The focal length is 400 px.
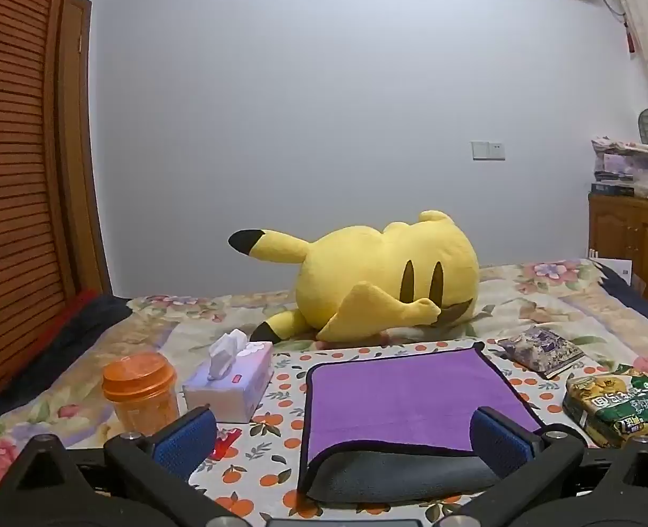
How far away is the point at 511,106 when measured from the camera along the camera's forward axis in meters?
1.674

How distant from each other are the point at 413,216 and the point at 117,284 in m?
1.537

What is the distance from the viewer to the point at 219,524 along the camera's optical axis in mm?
57

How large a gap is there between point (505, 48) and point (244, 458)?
204.4cm

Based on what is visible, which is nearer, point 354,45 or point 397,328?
point 397,328

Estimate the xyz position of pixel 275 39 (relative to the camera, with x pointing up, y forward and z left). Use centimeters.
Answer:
(107.1, 165.7, 23.7)

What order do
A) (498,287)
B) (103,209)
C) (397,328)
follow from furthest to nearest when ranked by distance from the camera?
1. (103,209)
2. (498,287)
3. (397,328)

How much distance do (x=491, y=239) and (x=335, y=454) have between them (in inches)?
67.34

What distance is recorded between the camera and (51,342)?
2.260 ft

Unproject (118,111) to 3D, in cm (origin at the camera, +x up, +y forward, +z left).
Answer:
(80.5, 172.5, 104.7)

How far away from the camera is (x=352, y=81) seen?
169.1cm

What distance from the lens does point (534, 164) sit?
1719mm

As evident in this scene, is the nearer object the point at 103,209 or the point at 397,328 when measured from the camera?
the point at 397,328

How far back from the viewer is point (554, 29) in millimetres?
1571

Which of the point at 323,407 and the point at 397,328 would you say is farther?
the point at 397,328

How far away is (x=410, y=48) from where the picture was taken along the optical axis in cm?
165.0

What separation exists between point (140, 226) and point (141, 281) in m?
0.279

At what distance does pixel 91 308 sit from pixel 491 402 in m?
0.882

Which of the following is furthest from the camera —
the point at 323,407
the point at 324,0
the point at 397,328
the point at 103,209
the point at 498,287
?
the point at 103,209

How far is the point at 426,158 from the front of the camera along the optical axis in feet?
5.723

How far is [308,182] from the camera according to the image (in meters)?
1.783

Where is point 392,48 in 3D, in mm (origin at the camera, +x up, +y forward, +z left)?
(1028, 1653, -303)

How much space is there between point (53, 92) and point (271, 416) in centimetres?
95.3
